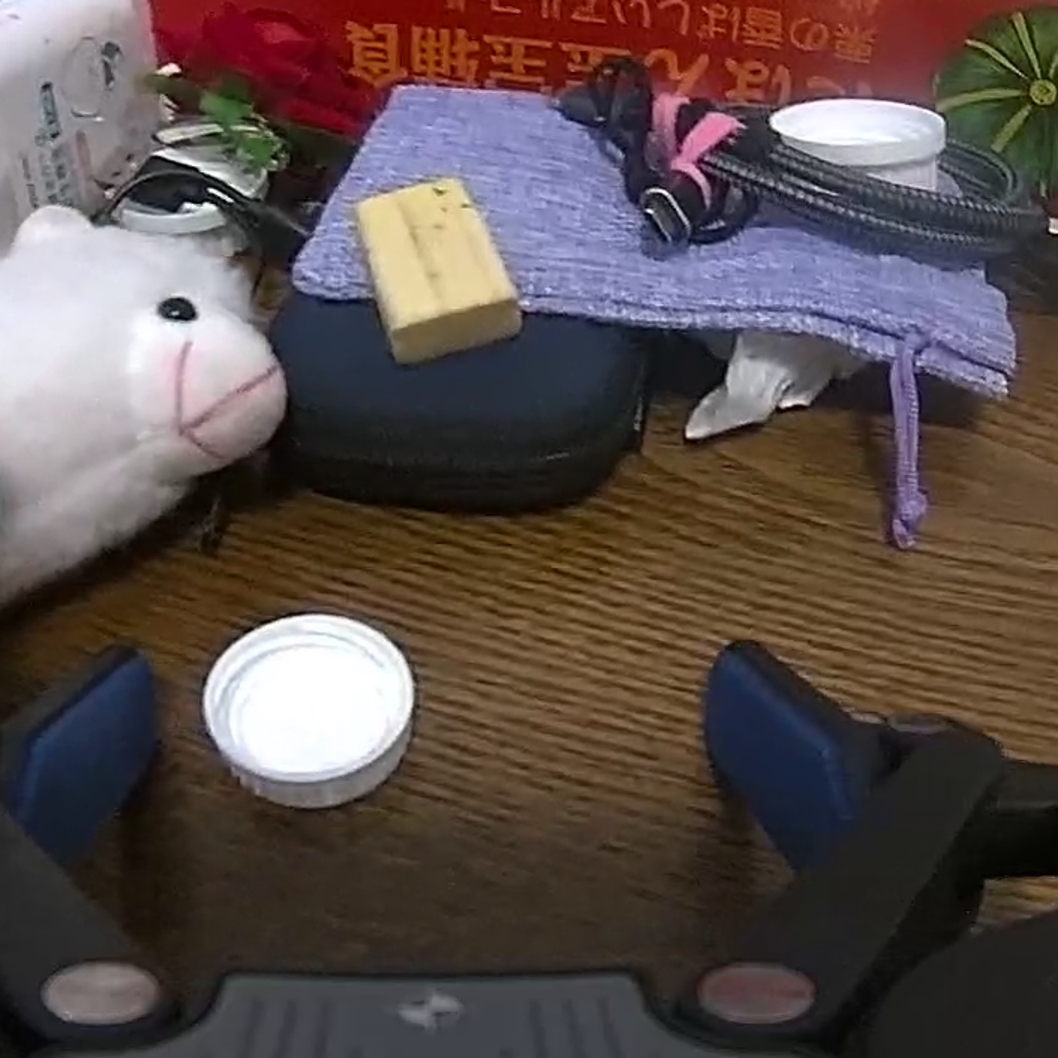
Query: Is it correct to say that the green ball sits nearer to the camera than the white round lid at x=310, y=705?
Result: No
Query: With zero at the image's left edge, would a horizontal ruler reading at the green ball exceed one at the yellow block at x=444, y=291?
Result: Yes
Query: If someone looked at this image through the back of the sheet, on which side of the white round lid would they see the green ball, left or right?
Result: Left
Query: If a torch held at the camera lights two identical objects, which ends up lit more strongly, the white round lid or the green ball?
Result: The white round lid
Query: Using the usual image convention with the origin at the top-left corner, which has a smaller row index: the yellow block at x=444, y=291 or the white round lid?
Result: The yellow block
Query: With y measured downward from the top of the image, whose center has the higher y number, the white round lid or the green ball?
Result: The white round lid
